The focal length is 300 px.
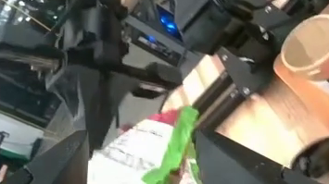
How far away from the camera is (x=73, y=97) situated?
0.857 feet

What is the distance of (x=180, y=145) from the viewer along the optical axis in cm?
22.0

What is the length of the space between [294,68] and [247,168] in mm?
250

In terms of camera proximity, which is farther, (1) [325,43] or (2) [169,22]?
(2) [169,22]

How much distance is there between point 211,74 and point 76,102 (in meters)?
0.405

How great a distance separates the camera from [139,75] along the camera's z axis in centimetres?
29.1

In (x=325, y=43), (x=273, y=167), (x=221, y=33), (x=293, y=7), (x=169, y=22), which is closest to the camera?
(x=273, y=167)

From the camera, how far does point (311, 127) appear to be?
39.4 centimetres

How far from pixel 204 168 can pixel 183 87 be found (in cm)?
60.5

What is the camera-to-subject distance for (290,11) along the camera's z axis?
484 mm

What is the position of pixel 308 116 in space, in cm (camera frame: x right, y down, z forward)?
(17.8, 3.1, 40.6)

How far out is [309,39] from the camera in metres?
0.305

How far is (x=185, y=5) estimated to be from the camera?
0.434 meters

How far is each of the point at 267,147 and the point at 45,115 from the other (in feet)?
16.179

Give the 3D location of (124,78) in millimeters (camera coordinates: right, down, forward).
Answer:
(-37, -13, 270)

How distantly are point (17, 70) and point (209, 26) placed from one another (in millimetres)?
262

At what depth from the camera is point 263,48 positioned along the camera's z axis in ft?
1.498

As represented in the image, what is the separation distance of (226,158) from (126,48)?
20.9 centimetres

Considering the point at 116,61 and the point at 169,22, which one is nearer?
the point at 116,61

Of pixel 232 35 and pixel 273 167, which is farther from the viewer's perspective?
pixel 232 35

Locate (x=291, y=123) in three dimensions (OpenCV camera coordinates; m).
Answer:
(0.164, 0.041, 0.421)

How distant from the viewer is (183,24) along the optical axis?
431 millimetres

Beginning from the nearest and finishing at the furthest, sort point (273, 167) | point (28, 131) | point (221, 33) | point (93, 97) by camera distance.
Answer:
point (273, 167) < point (93, 97) < point (221, 33) < point (28, 131)
